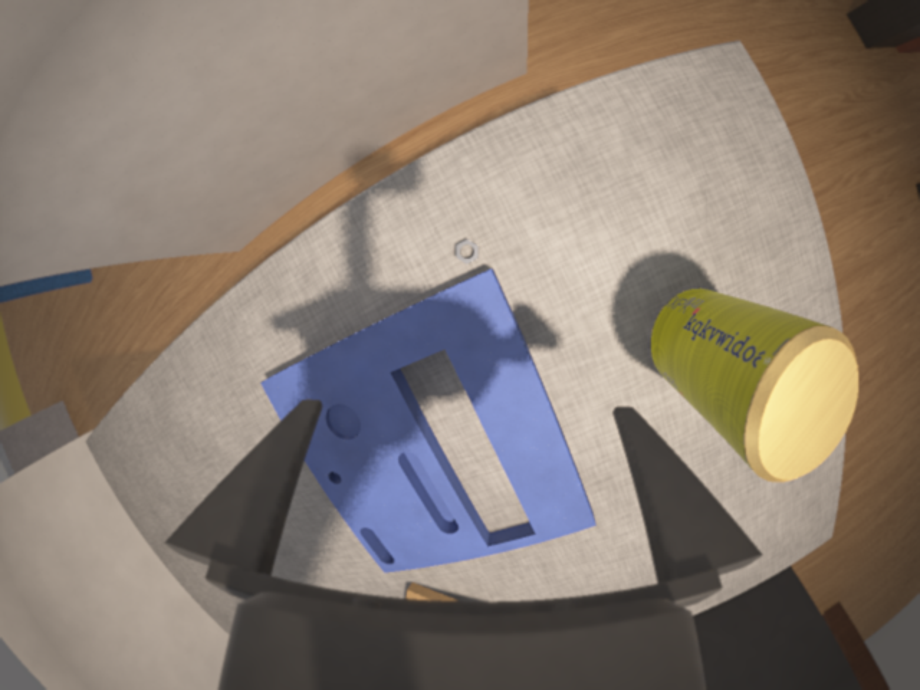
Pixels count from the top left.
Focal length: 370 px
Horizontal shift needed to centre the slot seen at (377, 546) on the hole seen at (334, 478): 7 centimeters
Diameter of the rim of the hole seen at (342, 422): 3 centimeters
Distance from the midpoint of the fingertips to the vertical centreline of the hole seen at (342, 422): 12 centimeters
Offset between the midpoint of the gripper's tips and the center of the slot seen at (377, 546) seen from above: 20 centimeters
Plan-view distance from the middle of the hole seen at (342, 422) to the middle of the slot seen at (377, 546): 12 centimeters
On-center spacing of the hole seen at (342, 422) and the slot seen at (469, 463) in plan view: 9 centimeters
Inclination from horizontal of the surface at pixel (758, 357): 90 deg
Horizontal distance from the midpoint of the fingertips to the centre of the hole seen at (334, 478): 16 centimeters
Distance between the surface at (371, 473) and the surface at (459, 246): 17 centimeters
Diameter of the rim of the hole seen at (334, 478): 1 centimeter
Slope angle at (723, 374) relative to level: 90 deg
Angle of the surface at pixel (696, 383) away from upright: 0 deg
